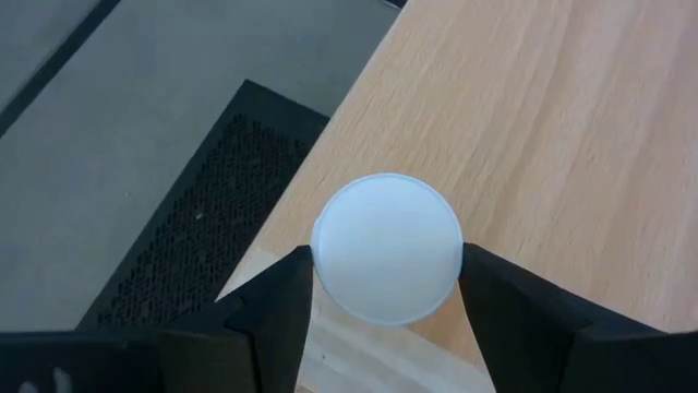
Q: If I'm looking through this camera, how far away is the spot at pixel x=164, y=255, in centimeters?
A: About 55.0 centimeters.
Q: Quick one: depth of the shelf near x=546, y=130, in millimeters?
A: About 189 millimeters.
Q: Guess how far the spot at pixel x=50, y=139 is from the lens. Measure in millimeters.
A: About 1195 millimeters.
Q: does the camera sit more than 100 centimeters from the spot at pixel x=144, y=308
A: No.
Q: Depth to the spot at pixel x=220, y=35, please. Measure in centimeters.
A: About 128.4 centimeters.
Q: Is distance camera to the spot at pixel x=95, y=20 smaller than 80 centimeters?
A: No.
